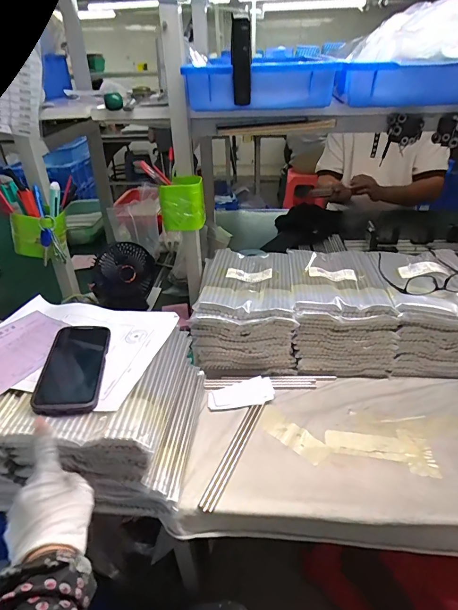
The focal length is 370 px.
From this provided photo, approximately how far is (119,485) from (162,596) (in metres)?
0.653

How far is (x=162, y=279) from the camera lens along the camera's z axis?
3.660 feet

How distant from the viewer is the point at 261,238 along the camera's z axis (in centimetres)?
131.1

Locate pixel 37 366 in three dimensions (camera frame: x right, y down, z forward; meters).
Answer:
(-0.271, 0.087, 0.524)

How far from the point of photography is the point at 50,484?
1.190ft

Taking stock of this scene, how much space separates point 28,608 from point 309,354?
55.2cm

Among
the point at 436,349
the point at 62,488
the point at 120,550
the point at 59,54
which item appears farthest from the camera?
the point at 120,550

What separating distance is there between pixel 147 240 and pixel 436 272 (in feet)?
2.559

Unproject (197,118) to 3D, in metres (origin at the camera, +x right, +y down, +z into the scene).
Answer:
(-0.057, -0.332, 0.660)

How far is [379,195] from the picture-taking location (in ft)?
4.542

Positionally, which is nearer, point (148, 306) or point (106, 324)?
point (106, 324)

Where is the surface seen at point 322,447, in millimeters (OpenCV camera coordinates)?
(154, 235, 612)

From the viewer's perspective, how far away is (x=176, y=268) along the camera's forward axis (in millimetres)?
986

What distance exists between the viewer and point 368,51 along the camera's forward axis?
22.79 inches

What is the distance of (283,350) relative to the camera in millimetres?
708

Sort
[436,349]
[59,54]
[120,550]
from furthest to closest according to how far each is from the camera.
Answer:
[120,550]
[59,54]
[436,349]

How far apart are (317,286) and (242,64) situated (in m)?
0.386

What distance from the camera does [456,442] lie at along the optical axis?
0.609 m

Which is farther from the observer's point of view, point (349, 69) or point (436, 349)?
point (436, 349)

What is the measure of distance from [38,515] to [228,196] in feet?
8.917

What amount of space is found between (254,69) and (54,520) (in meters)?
0.627

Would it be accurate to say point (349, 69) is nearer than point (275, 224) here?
Yes

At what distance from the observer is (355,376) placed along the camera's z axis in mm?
738
